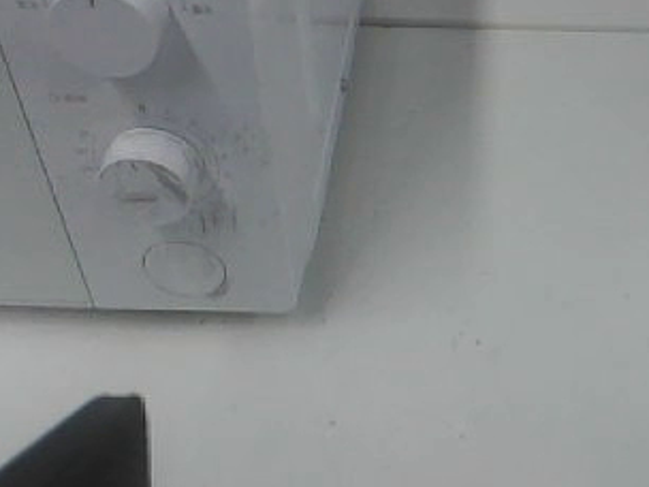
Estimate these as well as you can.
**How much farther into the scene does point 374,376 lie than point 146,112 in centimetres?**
7.3 cm

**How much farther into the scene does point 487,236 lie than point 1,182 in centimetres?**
8.6 cm

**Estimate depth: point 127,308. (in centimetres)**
50.6 cm

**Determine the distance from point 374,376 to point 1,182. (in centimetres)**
17.8 cm

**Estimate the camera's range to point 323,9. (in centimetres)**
51.1 cm

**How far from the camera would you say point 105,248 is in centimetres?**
47.5 cm

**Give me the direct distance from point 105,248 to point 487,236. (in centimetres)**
18.8 cm

